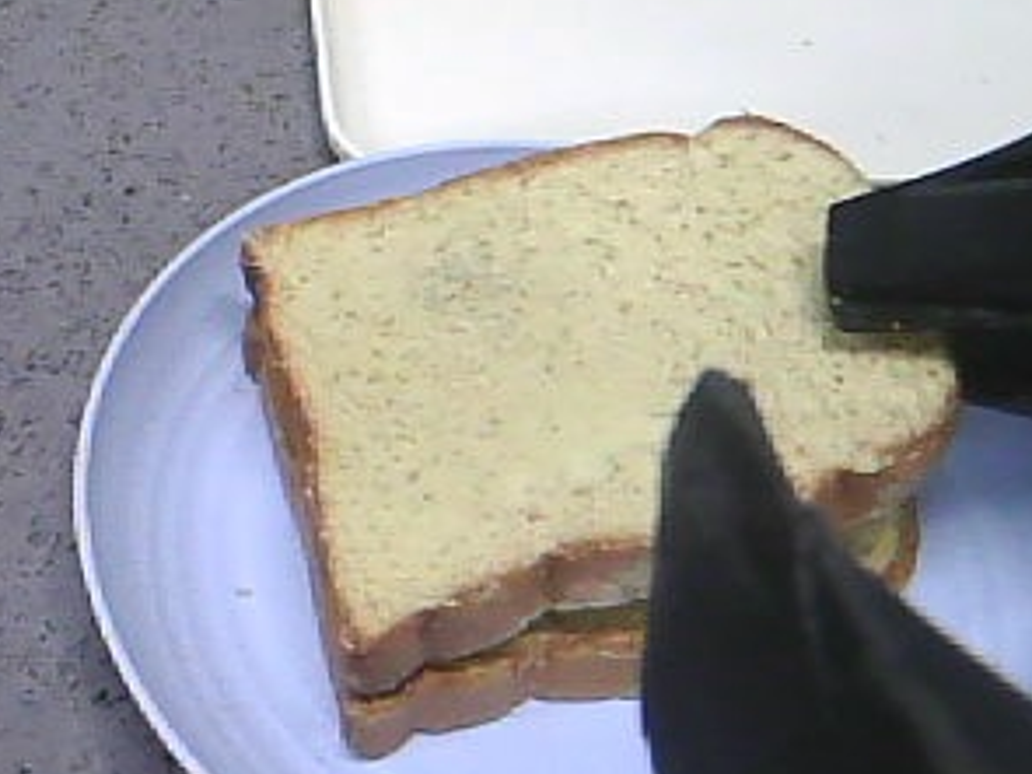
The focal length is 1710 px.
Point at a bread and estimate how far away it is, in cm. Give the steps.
Pixel: (477, 348)
Opposite edges: (291, 495), (873, 339)
Apparent span = sqrt((873 - 291)^2 + (495 - 339)^2) = 603 px
Physical span ≈ 12.9 cm
Distance from the camera = focal length * physical span / apparent span = 1710 * 12.9 / 603 = 36.6 cm
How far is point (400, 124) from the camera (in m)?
0.512
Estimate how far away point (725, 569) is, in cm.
10.4
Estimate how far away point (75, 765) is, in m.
0.357
